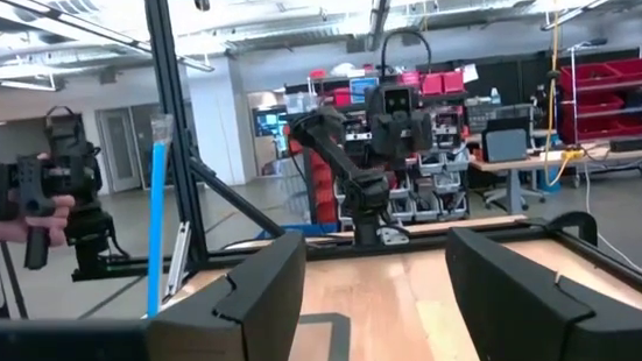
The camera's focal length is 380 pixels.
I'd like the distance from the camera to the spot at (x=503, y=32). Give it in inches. Roughly 188.1 in.
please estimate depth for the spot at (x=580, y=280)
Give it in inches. The spot at (x=580, y=280) sits about 21.5 in away.
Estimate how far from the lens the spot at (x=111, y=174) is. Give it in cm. Roughly 504.5 cm.
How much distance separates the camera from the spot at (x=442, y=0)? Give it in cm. It's roughly 450.2 cm from the lens.
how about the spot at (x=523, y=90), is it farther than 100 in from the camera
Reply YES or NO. YES
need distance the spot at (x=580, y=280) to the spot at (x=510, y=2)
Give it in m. Approximately 4.900 m.
